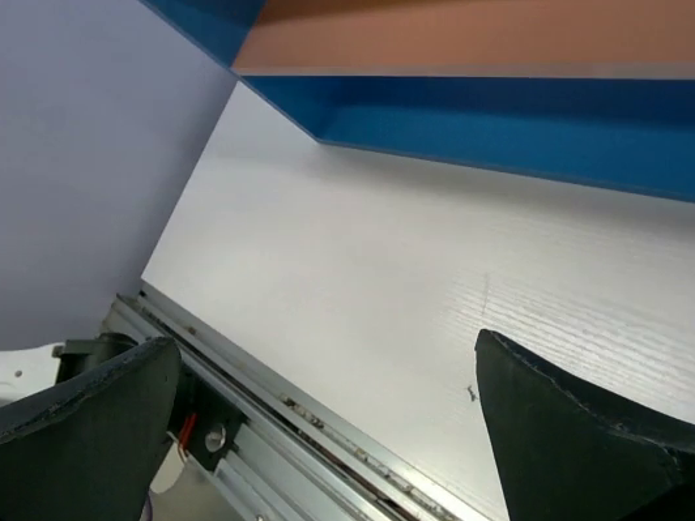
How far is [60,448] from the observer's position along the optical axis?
86 millimetres

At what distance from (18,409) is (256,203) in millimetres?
569

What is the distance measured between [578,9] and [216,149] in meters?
0.582

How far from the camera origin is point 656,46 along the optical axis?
0.794 ft

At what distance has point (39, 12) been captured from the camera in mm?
644

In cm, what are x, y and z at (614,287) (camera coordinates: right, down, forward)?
(18.1, 1.9, 34.9)

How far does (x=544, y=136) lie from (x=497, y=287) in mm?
129

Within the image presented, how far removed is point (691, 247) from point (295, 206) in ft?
1.279

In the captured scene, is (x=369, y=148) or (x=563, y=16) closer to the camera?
(x=563, y=16)

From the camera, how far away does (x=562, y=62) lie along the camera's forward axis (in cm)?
27.1

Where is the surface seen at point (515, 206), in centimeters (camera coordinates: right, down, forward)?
(13.6, -4.3, 42.1)

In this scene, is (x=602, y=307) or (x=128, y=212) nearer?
(x=602, y=307)

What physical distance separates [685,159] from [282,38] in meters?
0.334

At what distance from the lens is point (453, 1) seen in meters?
0.341

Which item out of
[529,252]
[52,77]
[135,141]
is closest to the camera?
[529,252]

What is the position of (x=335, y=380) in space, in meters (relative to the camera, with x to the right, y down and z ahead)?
(-0.011, 0.110, 0.468)

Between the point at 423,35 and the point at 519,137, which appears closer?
the point at 423,35

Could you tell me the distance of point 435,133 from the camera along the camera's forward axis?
49.3cm

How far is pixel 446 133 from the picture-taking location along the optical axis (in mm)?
485

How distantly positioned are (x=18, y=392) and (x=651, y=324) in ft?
1.709

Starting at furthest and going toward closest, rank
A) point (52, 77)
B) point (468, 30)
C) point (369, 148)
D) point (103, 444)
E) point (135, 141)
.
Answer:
point (135, 141), point (52, 77), point (369, 148), point (468, 30), point (103, 444)

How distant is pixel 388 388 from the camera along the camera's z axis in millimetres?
429

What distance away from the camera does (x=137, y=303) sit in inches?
29.63
